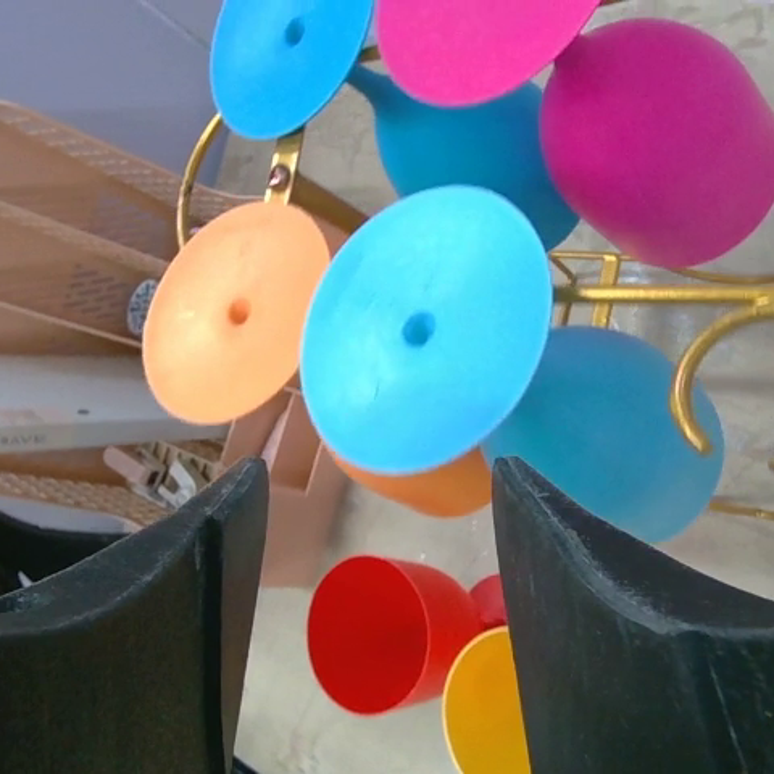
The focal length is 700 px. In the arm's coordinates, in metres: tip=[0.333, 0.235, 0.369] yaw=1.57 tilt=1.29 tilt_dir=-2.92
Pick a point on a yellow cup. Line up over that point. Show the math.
Yellow cup: pixel (481, 710)
Where the gripper would land: (422, 481)
Offset right in the picture ≈ -0.103 m, ignoring height (the point only appears right of the landing spot because of the viewpoint)
Offset up in the picture ≈ -0.070 m
Picture right, in the arm's axes = (cos(yaw), sin(yaw)) = (cos(1.57), sin(1.57)) = (0.001, 1.000)
Picture up, in the arm's axes = (-sin(yaw), cos(yaw)) = (-1.000, 0.001)
Move = offset right × picture right + offset up × picture up = -0.103 × (0.001, 1.000) + (-0.070) × (-1.000, 0.001) = (0.070, -0.103) m
New position = tip + move = (0.333, 0.235) + (0.070, -0.103) = (0.403, 0.132) m
Length of the move = √(0.070² + (-0.103)²) = 0.125 m
Lined up before moving (within 0.02 m)? 0.125 ≥ 0.02, so no
